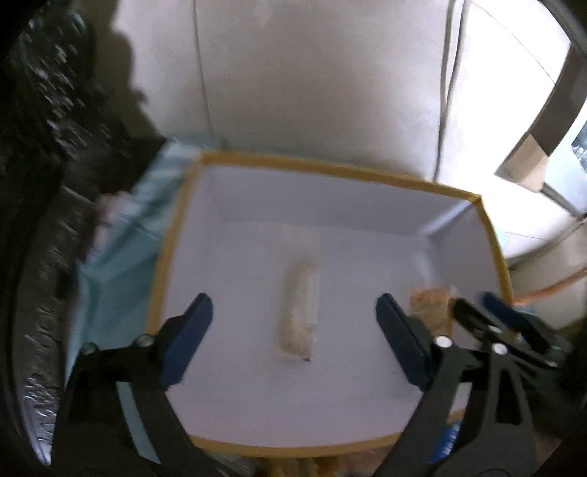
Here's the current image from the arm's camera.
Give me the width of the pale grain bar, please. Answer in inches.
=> 1.7
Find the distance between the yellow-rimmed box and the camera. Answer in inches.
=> 6.0
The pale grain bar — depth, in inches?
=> 9.7
